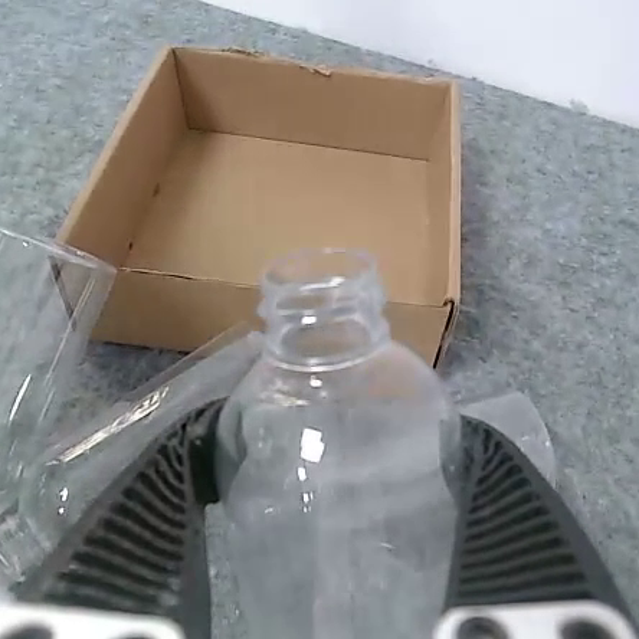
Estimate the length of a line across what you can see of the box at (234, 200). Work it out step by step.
Physical span ~ 15.5 cm
Opposite edges: (82, 192), (460, 213)
Apparent span = sqrt((460 - 82)**2 + (213 - 192)**2) = 379 px
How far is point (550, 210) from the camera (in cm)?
36.3
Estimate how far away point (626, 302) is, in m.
0.323
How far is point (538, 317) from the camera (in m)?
0.312
